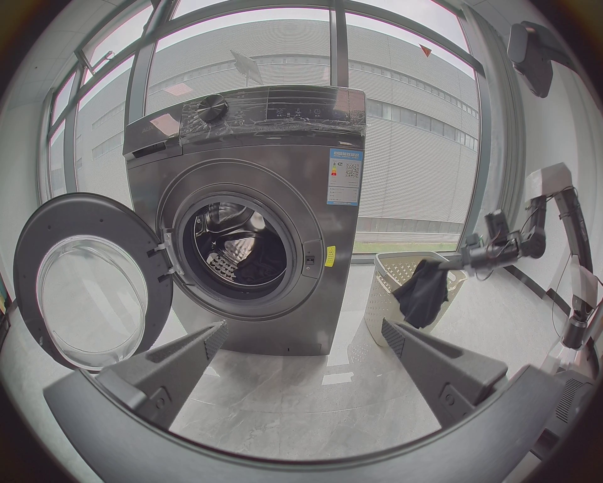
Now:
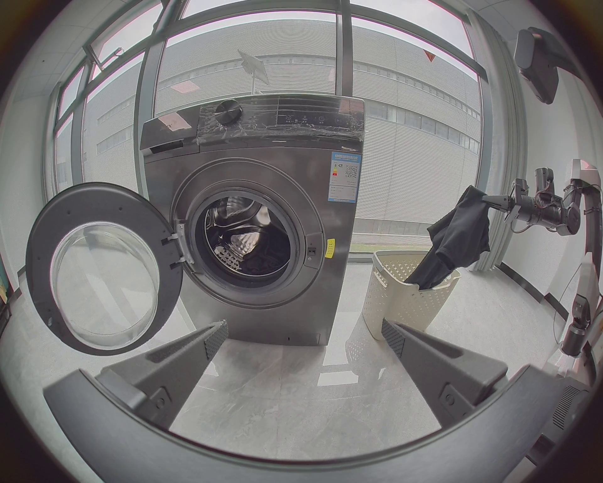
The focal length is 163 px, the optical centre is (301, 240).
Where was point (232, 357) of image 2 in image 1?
[230, 369]
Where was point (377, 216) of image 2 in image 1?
[374, 214]
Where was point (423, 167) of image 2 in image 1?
[422, 164]
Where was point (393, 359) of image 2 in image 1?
[397, 366]
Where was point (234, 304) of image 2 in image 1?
[228, 316]
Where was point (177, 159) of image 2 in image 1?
[160, 163]
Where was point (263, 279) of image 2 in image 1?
[258, 288]
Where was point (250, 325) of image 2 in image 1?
[247, 336]
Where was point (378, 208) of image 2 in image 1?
[375, 207]
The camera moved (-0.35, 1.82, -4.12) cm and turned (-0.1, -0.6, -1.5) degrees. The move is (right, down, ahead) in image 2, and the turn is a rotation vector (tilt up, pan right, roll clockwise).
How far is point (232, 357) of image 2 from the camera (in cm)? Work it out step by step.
In image 1: (230, 369)
Lens distortion: too large to triangulate
Estimated depth ≈ 54.7 cm
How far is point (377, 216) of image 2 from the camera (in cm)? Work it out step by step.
In image 1: (374, 214)
Lens distortion: small
Without the rotation = (374, 214) rotated by (0.1, 0.6, 1.5) degrees = (377, 216)
Parallax in x = 377 - 377 = 0 px, too small to triangulate
Estimated depth ≈ 119.0 cm
